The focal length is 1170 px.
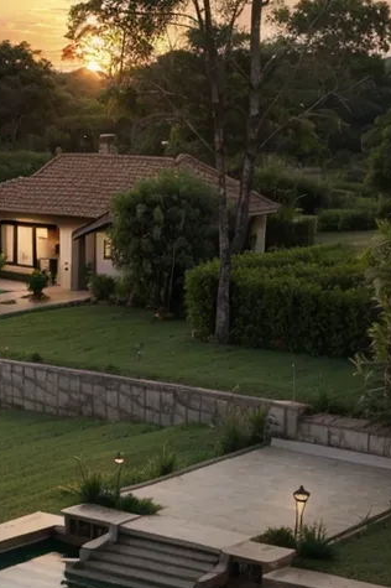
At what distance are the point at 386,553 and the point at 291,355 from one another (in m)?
10.8

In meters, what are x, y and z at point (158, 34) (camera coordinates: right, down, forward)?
(-0.87, -6.20, 28.12)

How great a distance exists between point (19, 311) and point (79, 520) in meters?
16.5

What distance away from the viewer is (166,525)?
14717 mm

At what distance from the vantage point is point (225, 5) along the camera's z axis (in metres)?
28.0

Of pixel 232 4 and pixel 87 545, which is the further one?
pixel 232 4

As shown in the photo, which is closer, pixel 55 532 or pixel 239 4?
pixel 55 532

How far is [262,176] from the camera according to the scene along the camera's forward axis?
4354cm

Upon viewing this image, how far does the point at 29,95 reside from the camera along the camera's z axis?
6918cm

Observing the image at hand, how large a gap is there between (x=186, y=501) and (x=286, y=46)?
14.8 m

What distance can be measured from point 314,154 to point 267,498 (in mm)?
47801

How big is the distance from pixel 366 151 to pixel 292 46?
34822 millimetres

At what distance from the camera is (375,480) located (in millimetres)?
17231

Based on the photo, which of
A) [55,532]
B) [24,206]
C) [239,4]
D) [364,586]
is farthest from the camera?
[24,206]

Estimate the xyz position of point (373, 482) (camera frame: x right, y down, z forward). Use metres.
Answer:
(2.62, 2.78, 17.17)

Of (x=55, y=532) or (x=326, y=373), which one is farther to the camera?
(x=326, y=373)

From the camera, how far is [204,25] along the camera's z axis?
85.3 ft

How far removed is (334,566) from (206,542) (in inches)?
62.4

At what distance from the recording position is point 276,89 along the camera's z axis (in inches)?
1834

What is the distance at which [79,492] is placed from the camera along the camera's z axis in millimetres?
15770

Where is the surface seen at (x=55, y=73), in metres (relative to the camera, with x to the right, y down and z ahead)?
(-9.24, -14.47, 77.19)

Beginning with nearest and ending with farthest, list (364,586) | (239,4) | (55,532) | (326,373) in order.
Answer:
(364,586) < (55,532) < (326,373) < (239,4)

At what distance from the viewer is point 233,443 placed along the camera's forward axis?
18.8m
